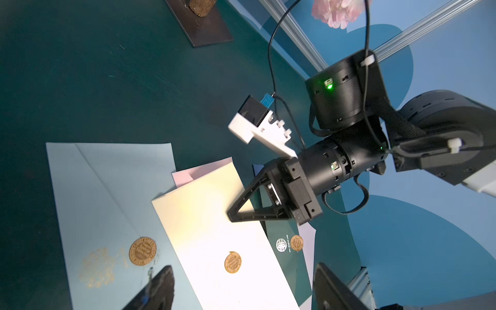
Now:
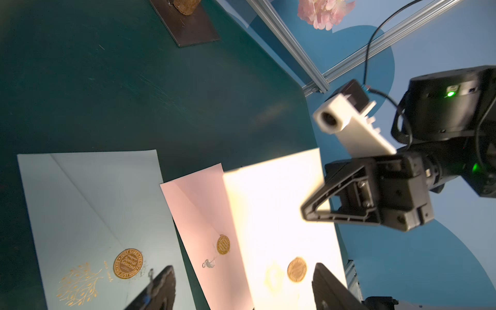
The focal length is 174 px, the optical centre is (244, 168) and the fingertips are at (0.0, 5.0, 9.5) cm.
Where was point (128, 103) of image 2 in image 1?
[144, 99]
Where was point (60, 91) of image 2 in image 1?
[84, 86]
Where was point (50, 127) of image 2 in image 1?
[75, 119]
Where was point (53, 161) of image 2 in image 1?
[77, 151]
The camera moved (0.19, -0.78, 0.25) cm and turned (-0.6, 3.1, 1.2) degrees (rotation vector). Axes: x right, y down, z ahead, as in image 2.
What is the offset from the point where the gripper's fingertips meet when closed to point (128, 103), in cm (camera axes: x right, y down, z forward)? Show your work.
Same point in image 1: (144, 99)
Lens distortion: small
With the camera's turn undone = (144, 99) rotated by (0.6, -3.1, -1.2) degrees = (129, 97)
Parallax in y = 97 - 103 = -6 px, too small to triangulate
Depth ≈ 20.9 cm
Right of the camera ≈ -14.0 cm
Down from the camera ≈ -7.3 cm
From the fingertips = (right, down, depth) - fingertips = (-14.0, -7.3, 20.9) - (0.0, 5.0, 9.5) = (-14.0, -12.3, 11.4) cm
Between the fingers? no
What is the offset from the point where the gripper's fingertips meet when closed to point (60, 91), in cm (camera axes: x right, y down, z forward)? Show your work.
Same point in image 1: (84, 86)
Lens distortion: small
With the camera's turn undone = (84, 86) rotated by (0.6, -3.1, -1.2) degrees = (63, 83)
Parallax in y = 83 - 91 = -8 px, too small to triangulate
Depth ≈ 16.7 cm
Right of the camera ≈ -17.7 cm
Down from the camera ≈ -7.0 cm
From the fingertips = (right, down, depth) - fingertips = (-17.7, -7.0, 16.7) - (0.0, 5.0, 9.5) = (-17.7, -12.0, 7.2) cm
Between the fingers? no
